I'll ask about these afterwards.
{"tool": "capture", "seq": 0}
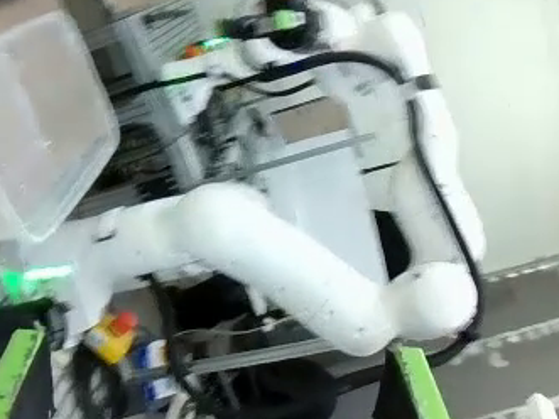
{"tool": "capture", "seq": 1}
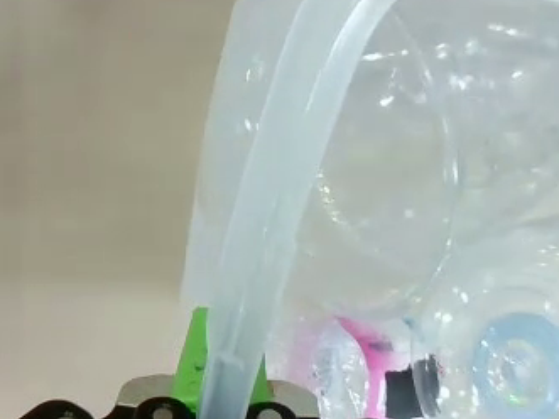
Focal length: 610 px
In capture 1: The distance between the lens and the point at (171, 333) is 0.40 m.
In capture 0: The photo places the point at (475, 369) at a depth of 3.30 m.
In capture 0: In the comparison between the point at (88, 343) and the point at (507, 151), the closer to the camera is the point at (88, 343).
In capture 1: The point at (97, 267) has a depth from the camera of 0.37 m.
